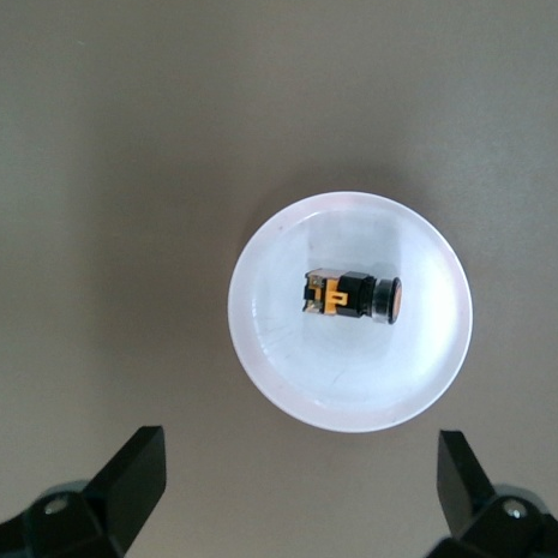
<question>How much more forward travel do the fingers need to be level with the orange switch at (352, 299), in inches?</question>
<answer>6.6 inches</answer>
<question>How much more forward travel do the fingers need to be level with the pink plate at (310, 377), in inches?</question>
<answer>8.3 inches</answer>
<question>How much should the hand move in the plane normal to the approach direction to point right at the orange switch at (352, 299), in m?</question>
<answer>right 0.023 meters, up 0.021 meters</answer>
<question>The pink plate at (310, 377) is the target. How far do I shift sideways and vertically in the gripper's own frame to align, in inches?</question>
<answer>left 0.3 inches, down 2.0 inches</answer>
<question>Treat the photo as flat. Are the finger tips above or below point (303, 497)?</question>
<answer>above</answer>
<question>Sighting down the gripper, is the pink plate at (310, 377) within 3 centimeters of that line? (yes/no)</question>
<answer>no</answer>
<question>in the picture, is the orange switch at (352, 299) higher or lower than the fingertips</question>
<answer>higher</answer>
